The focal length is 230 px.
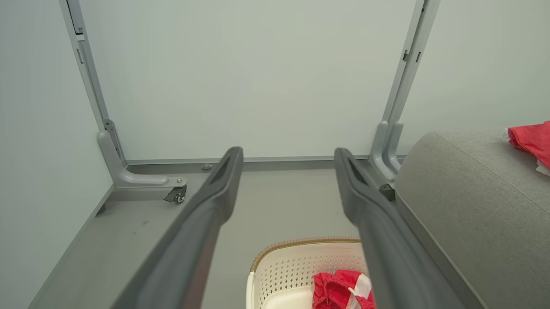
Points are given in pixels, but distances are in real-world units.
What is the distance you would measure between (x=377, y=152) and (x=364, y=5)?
512 mm

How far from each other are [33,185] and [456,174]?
2.752 ft

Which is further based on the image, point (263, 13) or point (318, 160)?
point (318, 160)

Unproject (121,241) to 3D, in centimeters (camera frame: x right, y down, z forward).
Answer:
(-40.1, 22.8, 60.7)

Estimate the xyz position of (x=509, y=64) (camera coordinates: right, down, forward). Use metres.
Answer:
(0.864, -0.331, 0.760)

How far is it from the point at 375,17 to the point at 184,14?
534 millimetres

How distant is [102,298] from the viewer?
491mm

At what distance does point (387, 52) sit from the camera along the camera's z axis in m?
0.698

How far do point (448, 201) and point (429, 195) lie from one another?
5.2 centimetres

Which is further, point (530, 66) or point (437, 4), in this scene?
point (530, 66)

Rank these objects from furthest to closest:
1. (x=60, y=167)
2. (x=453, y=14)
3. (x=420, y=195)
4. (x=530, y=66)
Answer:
(x=530, y=66) → (x=453, y=14) → (x=420, y=195) → (x=60, y=167)

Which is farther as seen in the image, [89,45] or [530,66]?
[530,66]

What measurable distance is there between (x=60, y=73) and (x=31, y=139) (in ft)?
0.493

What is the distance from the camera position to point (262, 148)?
82.4 cm

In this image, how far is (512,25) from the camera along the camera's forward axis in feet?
2.247

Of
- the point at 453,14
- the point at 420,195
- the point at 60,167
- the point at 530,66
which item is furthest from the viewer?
the point at 530,66

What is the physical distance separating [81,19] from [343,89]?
0.747 m

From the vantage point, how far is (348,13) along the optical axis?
621 mm

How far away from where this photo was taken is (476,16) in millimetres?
658

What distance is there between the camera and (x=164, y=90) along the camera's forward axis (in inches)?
26.17

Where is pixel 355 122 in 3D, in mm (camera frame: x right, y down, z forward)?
(294, -114, 819)

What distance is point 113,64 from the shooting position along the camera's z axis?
607mm

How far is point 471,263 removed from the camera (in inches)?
16.99
